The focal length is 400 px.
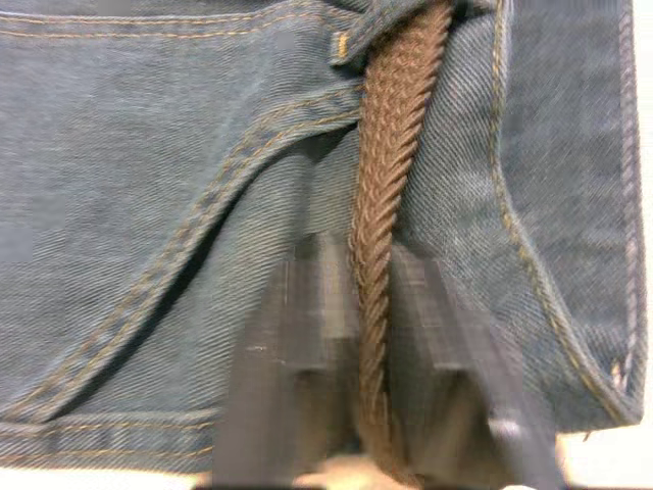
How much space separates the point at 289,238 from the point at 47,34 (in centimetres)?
10.6

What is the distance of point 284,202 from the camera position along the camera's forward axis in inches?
3.69

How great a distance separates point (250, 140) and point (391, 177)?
0.120 feet

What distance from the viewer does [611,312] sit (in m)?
0.08

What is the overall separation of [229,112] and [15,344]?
7.6 cm

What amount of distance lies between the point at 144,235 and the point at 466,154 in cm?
8.0

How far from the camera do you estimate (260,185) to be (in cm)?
9.6

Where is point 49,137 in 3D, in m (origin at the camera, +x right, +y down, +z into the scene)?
(-0.077, -0.030, 0.112)

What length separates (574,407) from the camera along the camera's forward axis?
2.85 inches

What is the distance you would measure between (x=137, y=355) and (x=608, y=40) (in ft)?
0.44

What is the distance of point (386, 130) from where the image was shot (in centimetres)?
9.1

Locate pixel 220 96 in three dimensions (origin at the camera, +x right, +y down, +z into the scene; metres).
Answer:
(-0.029, -0.040, 0.111)

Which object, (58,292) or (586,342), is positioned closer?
(586,342)

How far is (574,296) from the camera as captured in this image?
0.08m

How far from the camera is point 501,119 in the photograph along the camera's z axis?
0.289 ft

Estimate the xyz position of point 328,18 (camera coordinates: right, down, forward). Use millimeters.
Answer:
(1, -61, 109)

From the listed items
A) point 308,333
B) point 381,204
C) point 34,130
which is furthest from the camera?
point 34,130

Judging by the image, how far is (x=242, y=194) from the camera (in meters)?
0.10

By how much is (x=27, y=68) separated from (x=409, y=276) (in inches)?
5.12

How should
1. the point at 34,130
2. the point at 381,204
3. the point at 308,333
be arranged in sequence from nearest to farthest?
1. the point at 308,333
2. the point at 381,204
3. the point at 34,130

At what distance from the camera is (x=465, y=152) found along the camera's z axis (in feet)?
0.29

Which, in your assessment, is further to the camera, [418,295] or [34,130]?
[34,130]

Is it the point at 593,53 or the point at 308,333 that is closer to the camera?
the point at 308,333
